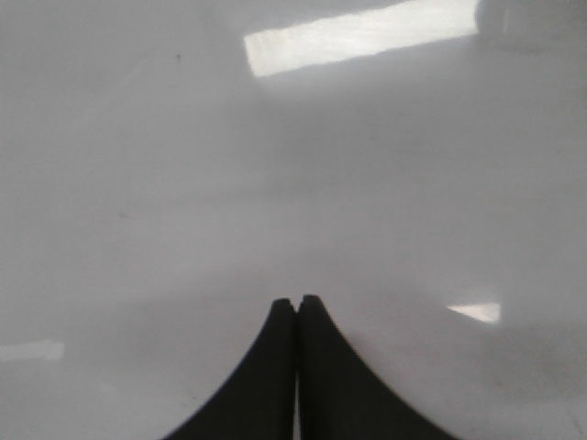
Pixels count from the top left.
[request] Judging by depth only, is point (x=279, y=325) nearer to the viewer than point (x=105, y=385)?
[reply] yes
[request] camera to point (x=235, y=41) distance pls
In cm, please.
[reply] approximately 18.2 centimeters
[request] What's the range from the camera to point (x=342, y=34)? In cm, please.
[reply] approximately 17.4 centimeters
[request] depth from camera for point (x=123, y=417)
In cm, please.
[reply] approximately 18.1 centimeters
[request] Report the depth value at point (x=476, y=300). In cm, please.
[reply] approximately 16.0 centimeters
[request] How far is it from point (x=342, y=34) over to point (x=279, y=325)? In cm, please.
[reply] approximately 12.2 centimeters
